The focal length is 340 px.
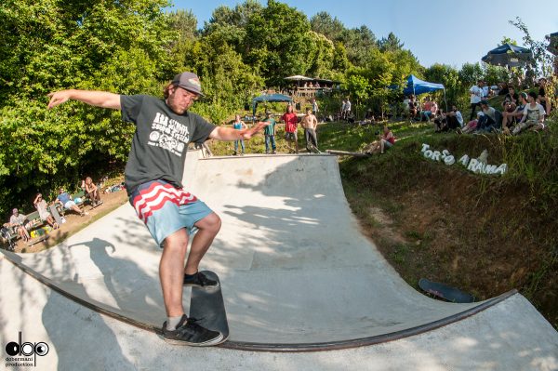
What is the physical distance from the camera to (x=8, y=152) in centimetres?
1301

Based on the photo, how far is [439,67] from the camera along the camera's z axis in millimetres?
32844

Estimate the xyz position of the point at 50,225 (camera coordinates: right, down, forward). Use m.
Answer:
(-7.39, 1.29, 11.08)

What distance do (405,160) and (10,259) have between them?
28.1 feet

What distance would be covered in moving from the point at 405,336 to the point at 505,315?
85 centimetres

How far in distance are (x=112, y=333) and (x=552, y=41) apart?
427 inches

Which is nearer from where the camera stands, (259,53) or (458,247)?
(458,247)

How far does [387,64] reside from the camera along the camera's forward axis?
57.0ft

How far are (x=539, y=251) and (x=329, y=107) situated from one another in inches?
770

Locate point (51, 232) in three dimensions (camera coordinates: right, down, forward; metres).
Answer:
(-6.86, 1.43, 10.33)

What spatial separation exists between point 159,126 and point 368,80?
57.9 feet

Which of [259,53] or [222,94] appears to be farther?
[259,53]

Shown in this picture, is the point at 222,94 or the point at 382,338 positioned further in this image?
the point at 222,94

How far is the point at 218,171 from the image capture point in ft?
35.8

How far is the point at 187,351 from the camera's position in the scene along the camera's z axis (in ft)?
7.66

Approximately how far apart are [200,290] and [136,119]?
146 cm

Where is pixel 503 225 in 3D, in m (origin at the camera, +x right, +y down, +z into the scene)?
(3.71, 0.66, 5.66)

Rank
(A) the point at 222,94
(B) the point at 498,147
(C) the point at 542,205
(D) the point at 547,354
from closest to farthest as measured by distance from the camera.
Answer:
(D) the point at 547,354, (C) the point at 542,205, (B) the point at 498,147, (A) the point at 222,94

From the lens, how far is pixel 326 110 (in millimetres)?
23422

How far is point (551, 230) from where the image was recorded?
5.03 metres

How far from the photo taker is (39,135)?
43.9 feet

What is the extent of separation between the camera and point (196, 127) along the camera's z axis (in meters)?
2.96

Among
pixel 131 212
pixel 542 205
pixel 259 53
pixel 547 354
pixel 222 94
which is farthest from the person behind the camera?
pixel 259 53
